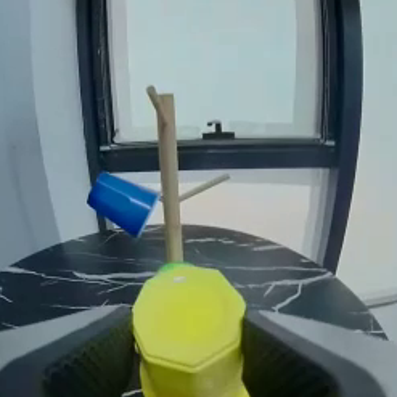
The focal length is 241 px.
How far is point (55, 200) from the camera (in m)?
0.614
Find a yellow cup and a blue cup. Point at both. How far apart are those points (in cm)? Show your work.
Yellow cup: pixel (192, 346), depth ~ 9.4 cm
Blue cup: pixel (123, 198), depth ~ 27.8 cm
Offset in the image plane ~ 9.7 cm
Depth offset = 27.8 - 9.4 = 18.4 cm
Total distance = sqrt(offset in the image plane**2 + depth offset**2) = sqrt(9.7**2 + 18.4**2) = 20.8 cm
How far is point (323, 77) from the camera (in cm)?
76.1
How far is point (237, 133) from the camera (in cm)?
89.1
